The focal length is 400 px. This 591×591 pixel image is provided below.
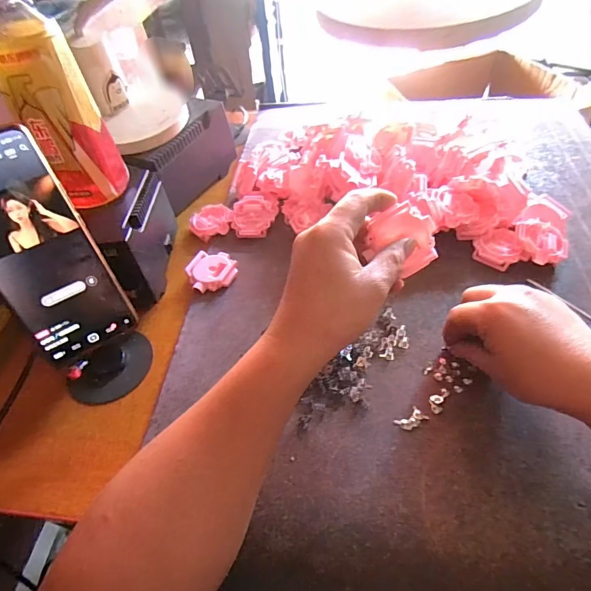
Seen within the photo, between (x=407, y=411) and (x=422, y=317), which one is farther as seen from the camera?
(x=422, y=317)

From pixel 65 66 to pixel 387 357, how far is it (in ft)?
1.217

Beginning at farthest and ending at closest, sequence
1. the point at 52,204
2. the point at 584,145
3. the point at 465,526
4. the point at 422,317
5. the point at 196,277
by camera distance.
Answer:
1. the point at 584,145
2. the point at 196,277
3. the point at 422,317
4. the point at 52,204
5. the point at 465,526

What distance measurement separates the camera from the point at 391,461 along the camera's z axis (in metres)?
0.289

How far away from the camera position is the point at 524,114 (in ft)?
2.015

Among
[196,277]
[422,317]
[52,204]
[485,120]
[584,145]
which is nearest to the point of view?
[52,204]

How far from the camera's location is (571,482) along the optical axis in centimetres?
27.2

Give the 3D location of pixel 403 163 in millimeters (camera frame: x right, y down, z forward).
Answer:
(116, -140, 438)

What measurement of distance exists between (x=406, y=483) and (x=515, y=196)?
12.61 inches

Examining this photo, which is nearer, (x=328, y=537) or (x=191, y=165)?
(x=328, y=537)

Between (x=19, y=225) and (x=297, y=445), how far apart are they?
26.2cm

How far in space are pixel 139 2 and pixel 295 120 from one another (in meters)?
0.315

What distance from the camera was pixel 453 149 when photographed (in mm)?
466

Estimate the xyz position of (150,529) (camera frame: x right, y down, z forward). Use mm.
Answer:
(-82, 132, 213)

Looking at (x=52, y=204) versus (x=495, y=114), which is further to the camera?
(x=495, y=114)

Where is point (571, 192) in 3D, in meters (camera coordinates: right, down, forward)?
(0.336, -0.123, 0.492)

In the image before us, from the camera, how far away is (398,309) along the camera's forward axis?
0.390 meters

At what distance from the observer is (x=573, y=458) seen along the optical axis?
0.929ft

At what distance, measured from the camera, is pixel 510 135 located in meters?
0.569

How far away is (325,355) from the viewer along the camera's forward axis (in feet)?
0.833

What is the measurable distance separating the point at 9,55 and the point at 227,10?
76.4cm

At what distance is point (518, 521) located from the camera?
0.258m

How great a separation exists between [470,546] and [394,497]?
0.179ft
